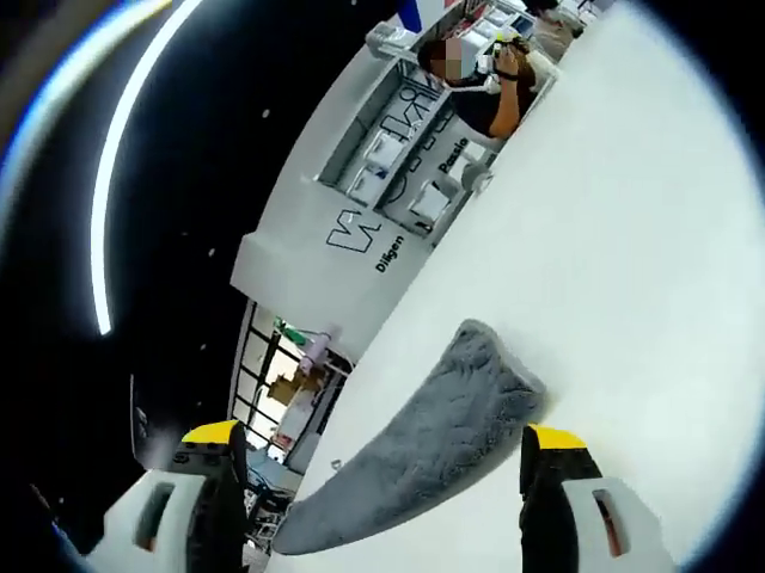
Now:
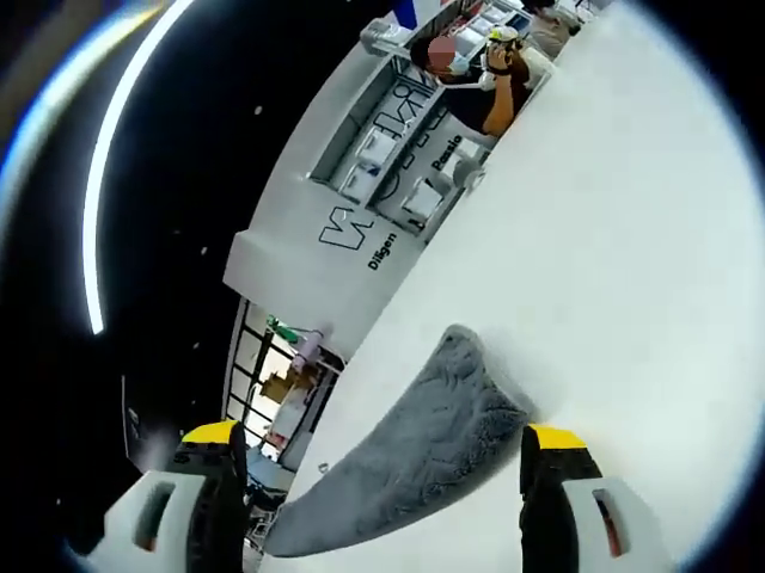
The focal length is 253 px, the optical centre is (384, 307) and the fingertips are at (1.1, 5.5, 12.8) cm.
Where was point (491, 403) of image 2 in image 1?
[507, 385]
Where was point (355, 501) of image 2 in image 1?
[372, 492]
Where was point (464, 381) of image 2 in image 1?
[479, 370]
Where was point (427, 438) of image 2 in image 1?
[445, 425]
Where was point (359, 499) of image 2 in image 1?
[376, 490]
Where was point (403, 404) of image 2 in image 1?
[418, 397]
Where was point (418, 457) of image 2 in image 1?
[436, 445]
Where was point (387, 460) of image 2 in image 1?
[405, 451]
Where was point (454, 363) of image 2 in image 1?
[469, 355]
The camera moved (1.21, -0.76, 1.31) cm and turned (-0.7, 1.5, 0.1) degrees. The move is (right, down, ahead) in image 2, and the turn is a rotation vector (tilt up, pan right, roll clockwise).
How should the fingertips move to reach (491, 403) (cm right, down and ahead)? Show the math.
In image 1: (507, 385)
Lens distortion: noticeable, but triangulation still works here
Without the rotation = (507, 385) rotated by (0.7, -1.5, -0.1) degrees = (499, 380)
Parallax in y = 380 - 403 = -23 px
Pixels from centre = 380 - 307 = 73 px
Depth = (focal length * move down - pixels from centre * move ahead) / parallax = (253 * (-0.76) - 73 * 1.31) / (-23) = (-192.28 - 95.63) / (-23) = -287.91 / (-23) = 12.5 cm
Right of the camera ~ 6.0 cm
Down from the camera ~ 5.3 cm
Offset = (right, down, depth) - fingertips = (6.0, 5.3, 12.5) - (1.1, 5.5, 12.8) = (4.9, -0.2, -0.3) cm
Would closing now pinch that exact spot? maybe
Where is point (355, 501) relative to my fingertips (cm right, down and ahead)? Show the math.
In image 1: (372, 492)
Lens distortion: too large to triangulate
Depth by eye ~ 21.0 cm
Right of the camera ~ -3.0 cm
Down from the camera ~ 20.7 cm
Offset = (right, down, depth) - fingertips = (-3.0, 20.7, 21.0) - (1.1, 5.5, 12.8) = (-4.1, 15.2, 8.2) cm
Would closing now pinch that exact spot? no
